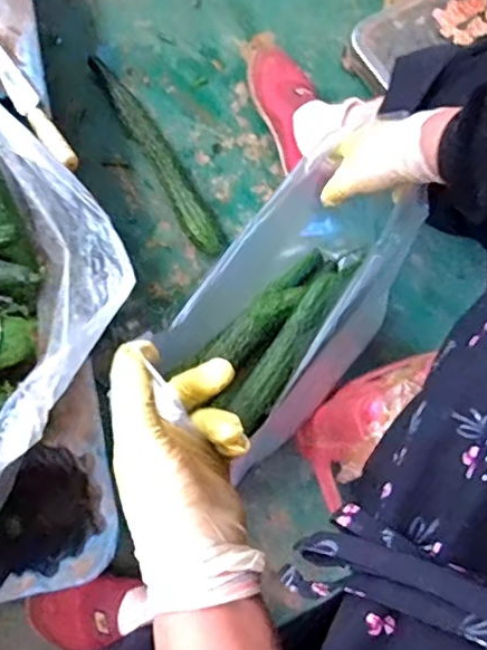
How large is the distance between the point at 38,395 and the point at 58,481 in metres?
0.302

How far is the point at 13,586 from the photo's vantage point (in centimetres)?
59.2

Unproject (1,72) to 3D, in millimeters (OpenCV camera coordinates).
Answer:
(-291, -300, 738)

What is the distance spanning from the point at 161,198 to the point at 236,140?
14.3cm

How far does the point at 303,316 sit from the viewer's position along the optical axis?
71.9cm

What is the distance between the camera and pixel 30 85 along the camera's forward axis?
2.404 ft

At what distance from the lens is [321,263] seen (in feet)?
2.811

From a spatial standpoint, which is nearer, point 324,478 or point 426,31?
point 324,478

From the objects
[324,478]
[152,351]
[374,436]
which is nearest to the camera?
[152,351]

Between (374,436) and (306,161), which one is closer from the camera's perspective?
(374,436)

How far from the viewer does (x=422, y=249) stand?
0.881 meters

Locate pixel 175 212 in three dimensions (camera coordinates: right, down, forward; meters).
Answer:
(-0.094, -0.150, 0.845)

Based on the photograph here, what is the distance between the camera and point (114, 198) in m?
0.863

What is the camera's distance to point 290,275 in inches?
32.78

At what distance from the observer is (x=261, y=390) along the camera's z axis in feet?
2.329

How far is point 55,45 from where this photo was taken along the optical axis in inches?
35.80

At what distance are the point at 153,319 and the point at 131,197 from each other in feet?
0.597

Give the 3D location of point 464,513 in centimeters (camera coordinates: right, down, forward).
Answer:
(7.8, 6.7, 22.3)

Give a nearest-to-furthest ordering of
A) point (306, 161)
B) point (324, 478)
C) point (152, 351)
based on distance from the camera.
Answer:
point (152, 351)
point (306, 161)
point (324, 478)

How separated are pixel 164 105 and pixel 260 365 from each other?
0.440 metres

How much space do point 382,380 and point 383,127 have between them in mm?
238

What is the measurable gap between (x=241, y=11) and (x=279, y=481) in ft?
2.293

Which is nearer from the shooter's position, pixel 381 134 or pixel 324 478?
pixel 381 134
